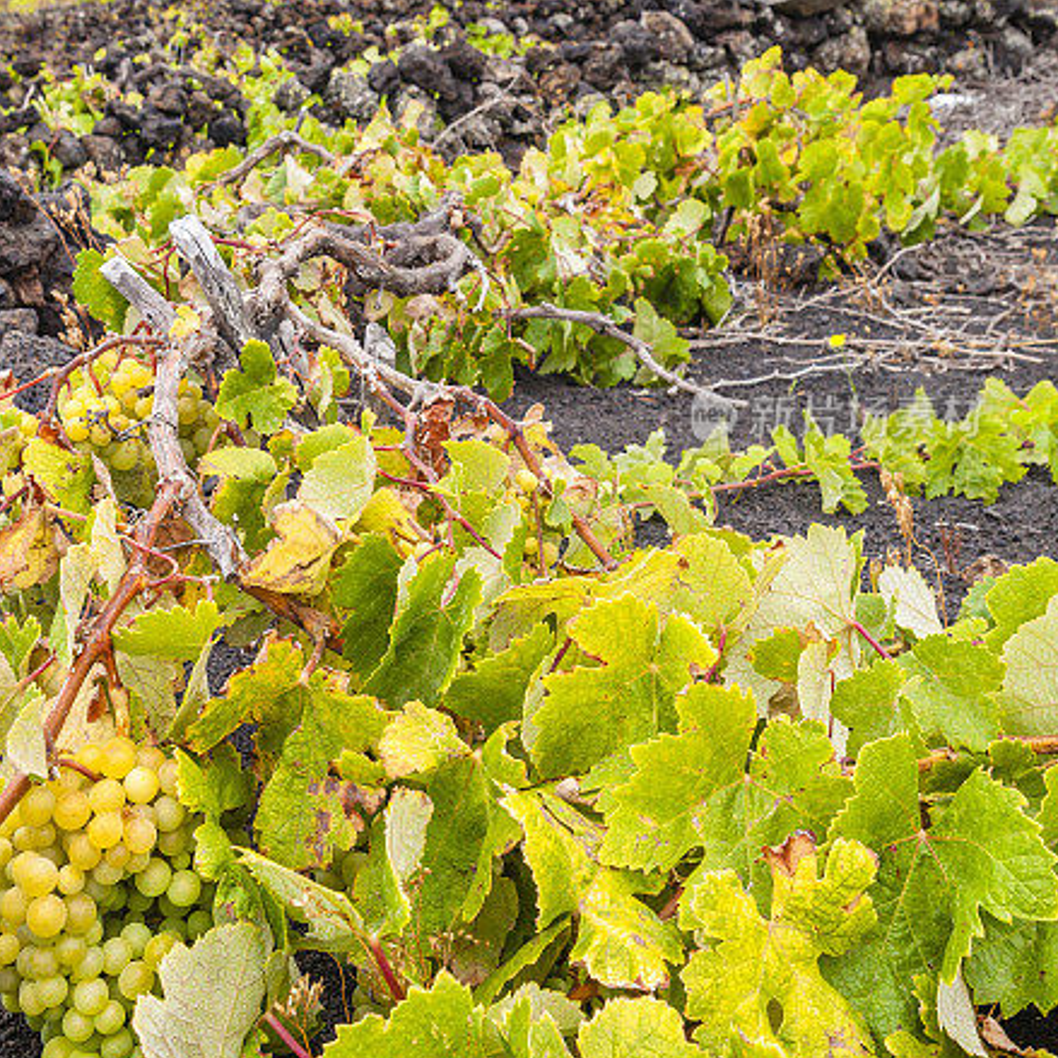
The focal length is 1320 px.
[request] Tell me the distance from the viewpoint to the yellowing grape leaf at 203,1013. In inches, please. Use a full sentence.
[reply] The camera is separated from the yellowing grape leaf at 203,1013 by 22.9 inches.
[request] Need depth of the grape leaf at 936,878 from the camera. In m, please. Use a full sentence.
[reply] The distance from the camera to the grape leaf at 936,878 is 0.600 meters.
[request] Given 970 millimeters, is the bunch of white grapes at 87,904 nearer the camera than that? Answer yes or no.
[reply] Yes.
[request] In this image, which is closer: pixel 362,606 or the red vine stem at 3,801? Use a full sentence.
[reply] Of pixel 362,606 and the red vine stem at 3,801, the camera is closer to the red vine stem at 3,801.
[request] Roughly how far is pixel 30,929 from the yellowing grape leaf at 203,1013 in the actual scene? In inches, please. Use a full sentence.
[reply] Pixel 30,929 and the yellowing grape leaf at 203,1013 are 3.6 inches apart.
